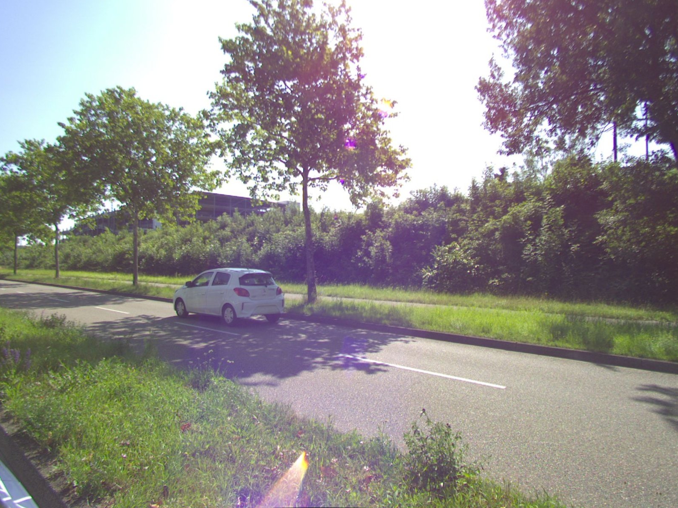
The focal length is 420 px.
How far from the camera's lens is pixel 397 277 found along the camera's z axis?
24.6 metres

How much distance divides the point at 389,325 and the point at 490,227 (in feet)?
52.9

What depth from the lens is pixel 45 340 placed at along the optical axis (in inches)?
257

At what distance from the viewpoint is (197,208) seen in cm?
2680

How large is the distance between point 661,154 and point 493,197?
10.8 meters

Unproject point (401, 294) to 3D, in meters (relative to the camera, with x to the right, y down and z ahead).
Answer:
(3.26, 2.03, 22.05)

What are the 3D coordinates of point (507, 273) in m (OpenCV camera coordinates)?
(8.45, 0.93, 21.56)

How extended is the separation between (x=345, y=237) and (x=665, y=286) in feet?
60.0

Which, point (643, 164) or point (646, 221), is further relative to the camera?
point (643, 164)

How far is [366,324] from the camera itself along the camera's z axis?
10.9 metres

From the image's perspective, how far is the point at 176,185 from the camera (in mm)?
24429

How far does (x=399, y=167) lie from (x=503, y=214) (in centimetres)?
1329

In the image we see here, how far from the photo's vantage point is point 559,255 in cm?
2055

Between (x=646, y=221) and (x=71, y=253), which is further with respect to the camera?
(x=71, y=253)

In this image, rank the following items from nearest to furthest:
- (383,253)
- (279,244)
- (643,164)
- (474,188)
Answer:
1. (643,164)
2. (383,253)
3. (474,188)
4. (279,244)

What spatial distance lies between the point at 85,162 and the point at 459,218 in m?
22.6

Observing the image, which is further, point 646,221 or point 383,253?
point 383,253

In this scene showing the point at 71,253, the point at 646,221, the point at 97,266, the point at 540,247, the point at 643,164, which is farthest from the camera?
the point at 71,253

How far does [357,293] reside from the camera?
21997 mm

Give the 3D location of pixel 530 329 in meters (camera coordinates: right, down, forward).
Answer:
(4.13, 1.58, 9.29)

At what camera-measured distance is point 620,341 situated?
7.88m

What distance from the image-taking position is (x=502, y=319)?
10.3 metres

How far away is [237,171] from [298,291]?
863cm
